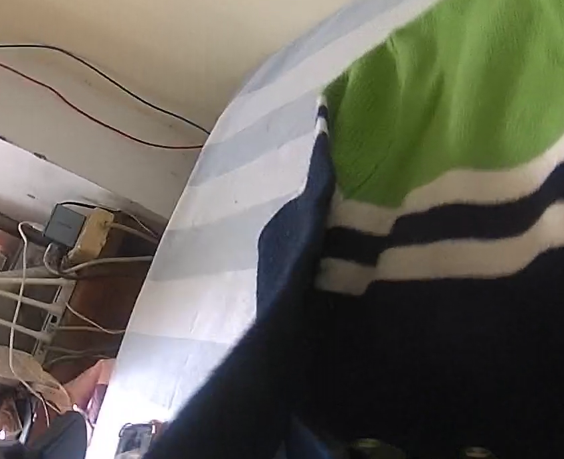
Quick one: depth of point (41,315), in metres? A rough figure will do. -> 0.69
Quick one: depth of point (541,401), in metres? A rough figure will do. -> 0.12
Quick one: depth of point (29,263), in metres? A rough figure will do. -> 0.74
